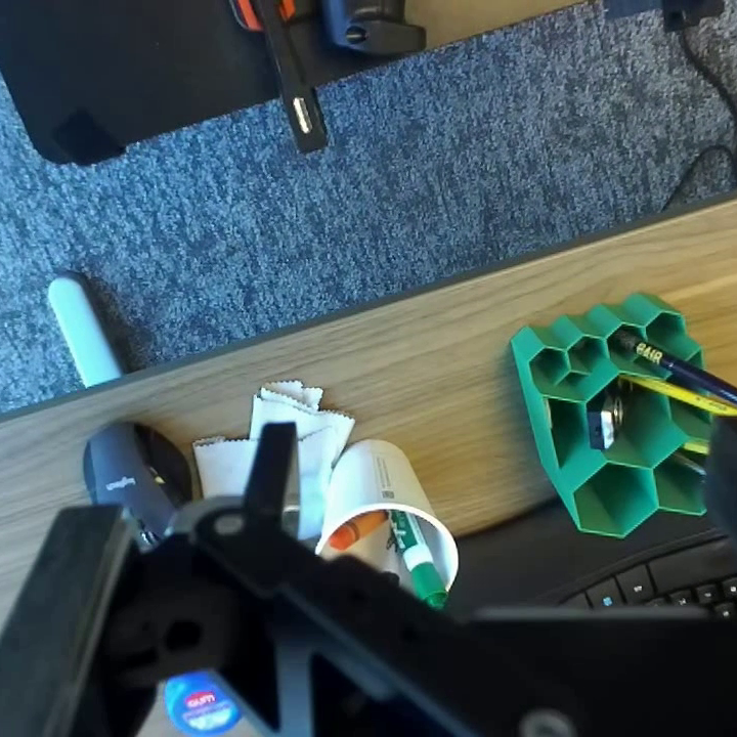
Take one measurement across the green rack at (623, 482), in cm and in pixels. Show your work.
True size ≈ 13.9 cm
Opposite edges: (592, 308), (652, 514)
Size in the image = √((652 - 592)² + (514 - 308)²) = 215 px
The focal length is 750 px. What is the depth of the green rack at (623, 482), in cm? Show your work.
Depth = focal length × true size / size in the image = 750 × 13.9 / 215 = 48.5 cm
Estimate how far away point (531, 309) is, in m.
0.516
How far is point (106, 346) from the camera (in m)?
1.266
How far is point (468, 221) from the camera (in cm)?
123.5
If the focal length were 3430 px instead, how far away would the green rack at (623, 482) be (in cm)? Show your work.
Depth = focal length × true size / size in the image = 3430 × 13.9 / 215 = 221.8 cm
